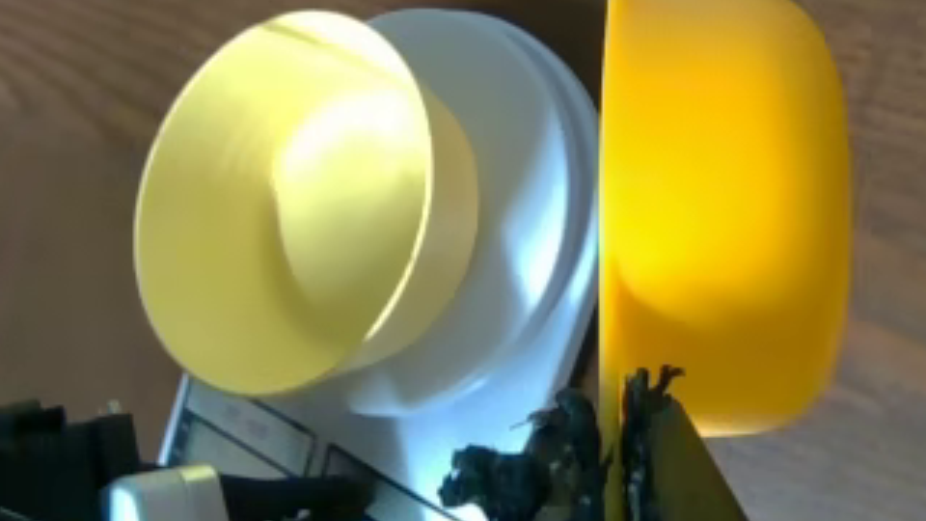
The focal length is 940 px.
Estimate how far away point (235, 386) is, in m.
0.278
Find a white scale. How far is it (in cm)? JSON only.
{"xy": [377, 424], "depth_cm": 32.0}
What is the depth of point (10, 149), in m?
0.484
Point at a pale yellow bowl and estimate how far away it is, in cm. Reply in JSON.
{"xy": [308, 195], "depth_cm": 33.3}
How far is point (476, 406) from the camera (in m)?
0.305
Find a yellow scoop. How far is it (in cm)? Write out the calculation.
Pixel: (724, 137)
Edges: (600, 205), (849, 205)
Apparent span = 849 - 600 = 249 px
Real span ≈ 3.1 cm
Depth = focal length * real span / apparent span = 940 * 3.1 / 249 = 11.7 cm
